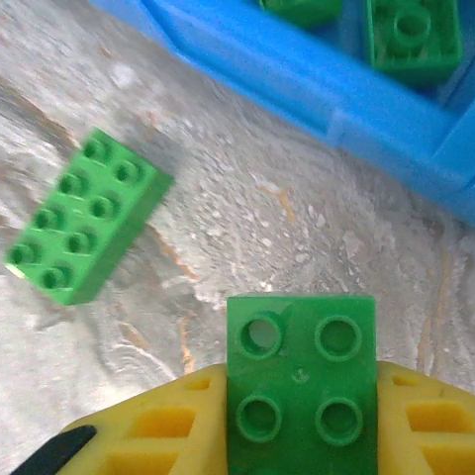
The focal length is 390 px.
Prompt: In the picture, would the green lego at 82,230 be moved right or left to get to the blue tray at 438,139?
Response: right

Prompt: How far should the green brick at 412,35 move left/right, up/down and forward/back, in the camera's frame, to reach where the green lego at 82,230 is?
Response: 125 millimeters left, then 72 millimeters down, then 4 millimeters forward

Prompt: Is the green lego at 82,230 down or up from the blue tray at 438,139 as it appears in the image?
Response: down

